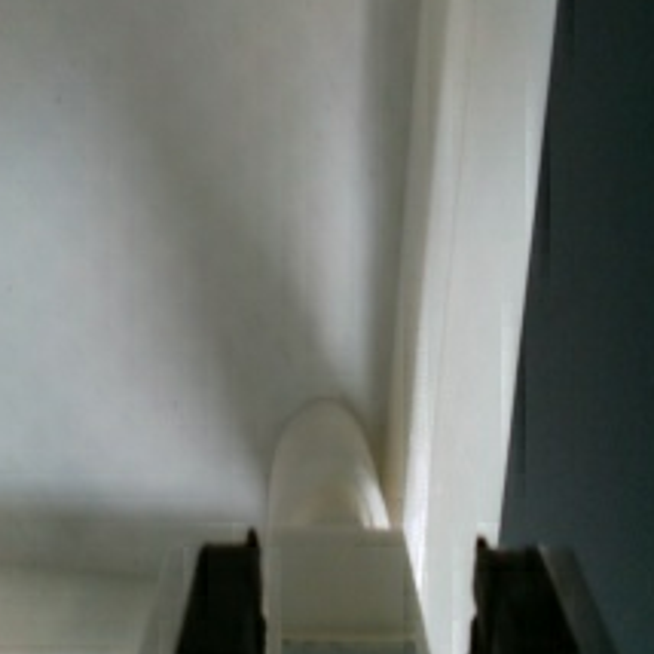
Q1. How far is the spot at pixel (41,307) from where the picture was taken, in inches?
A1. 5.5 inches.

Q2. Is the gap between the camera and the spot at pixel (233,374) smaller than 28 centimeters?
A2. Yes.

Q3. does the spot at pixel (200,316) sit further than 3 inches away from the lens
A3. Yes.

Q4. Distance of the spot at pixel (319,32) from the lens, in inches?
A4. 5.4 inches.

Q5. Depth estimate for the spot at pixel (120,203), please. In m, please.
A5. 0.138 meters.

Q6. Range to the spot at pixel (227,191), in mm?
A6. 141 millimeters.

